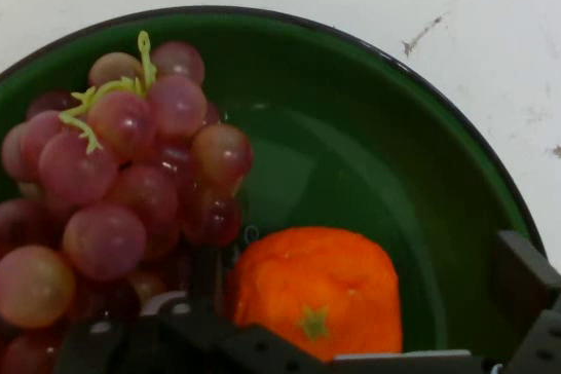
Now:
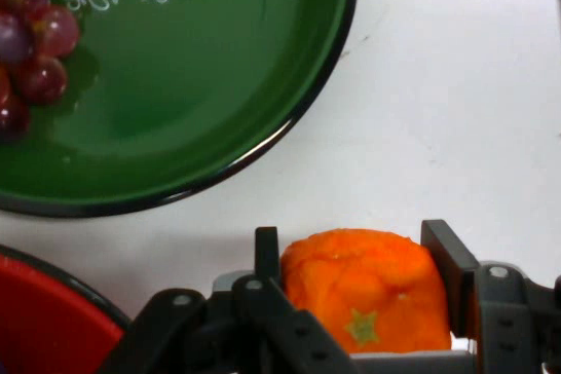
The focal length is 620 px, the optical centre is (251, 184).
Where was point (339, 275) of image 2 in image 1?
moved
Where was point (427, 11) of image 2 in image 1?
out of view
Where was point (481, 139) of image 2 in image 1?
out of view
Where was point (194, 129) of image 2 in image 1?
out of view
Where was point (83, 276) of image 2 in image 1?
out of view
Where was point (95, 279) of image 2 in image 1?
out of view
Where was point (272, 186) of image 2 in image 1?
out of view
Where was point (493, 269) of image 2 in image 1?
moved
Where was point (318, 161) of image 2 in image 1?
out of view
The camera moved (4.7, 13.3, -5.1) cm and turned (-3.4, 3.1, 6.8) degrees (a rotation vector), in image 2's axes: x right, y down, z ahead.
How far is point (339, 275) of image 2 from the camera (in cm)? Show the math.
Match in image 1: it moved, so can't triangulate
Depth ~ 16.9 cm
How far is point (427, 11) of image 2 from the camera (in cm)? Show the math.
Match in image 1: out of view, so can't triangulate
Depth ~ 28.4 cm
